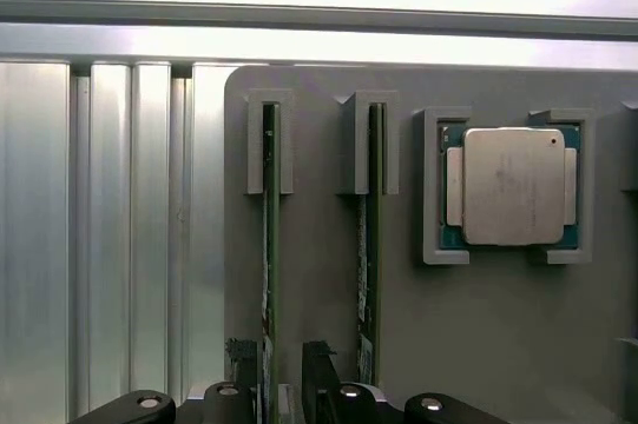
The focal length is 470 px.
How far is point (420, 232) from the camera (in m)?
0.173
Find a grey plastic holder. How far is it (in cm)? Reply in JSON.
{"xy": [260, 98], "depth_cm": 15.9}
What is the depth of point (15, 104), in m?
0.187
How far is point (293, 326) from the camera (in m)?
0.178
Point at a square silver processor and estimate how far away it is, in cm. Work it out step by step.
Pixel: (514, 166)
Edges: (514, 128), (514, 245)
Size in pixels = 245 − 128 = 117 px
True size ≈ 4.2 cm
Distance from the camera = focal length × true size / size in pixels = 470 × 4.2 / 117 = 16.9 cm
